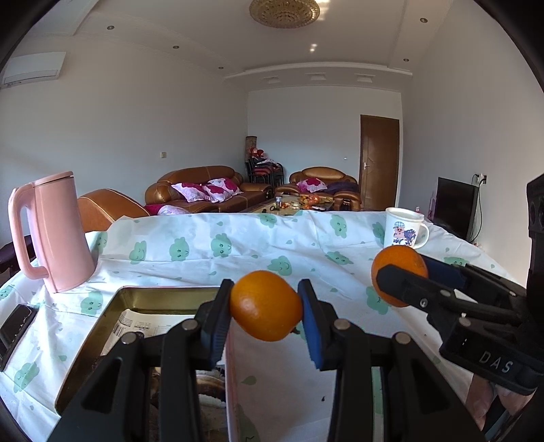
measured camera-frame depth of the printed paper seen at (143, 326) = 21.3 centimeters.
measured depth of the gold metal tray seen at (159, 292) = 23.2 centimeters.
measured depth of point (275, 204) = 221.9 centimeters.
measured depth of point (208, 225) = 45.3 centimeters.
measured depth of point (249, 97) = 430.8 centimeters.
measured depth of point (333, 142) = 395.6 centimeters.
